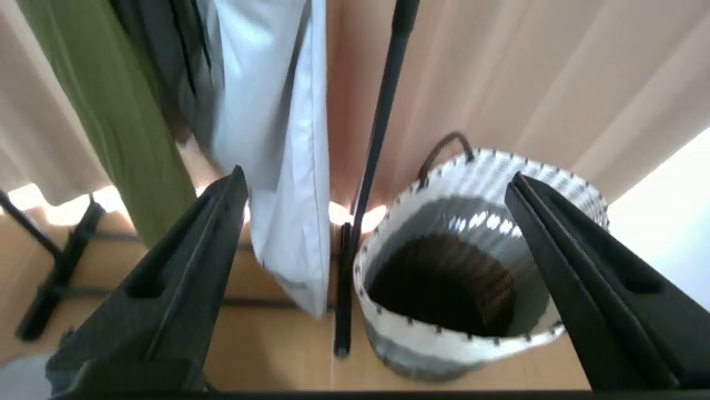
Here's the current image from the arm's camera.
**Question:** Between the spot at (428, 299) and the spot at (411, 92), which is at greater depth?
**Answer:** The spot at (428, 299)

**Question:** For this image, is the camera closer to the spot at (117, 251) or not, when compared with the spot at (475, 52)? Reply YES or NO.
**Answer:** NO

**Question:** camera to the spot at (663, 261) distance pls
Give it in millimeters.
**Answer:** Around 883 millimeters

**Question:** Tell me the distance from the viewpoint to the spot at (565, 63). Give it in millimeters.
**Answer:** Around 738 millimeters

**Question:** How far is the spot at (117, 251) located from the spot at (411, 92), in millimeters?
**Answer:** Around 857 millimeters

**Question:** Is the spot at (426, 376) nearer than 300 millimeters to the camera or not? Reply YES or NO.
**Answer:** NO

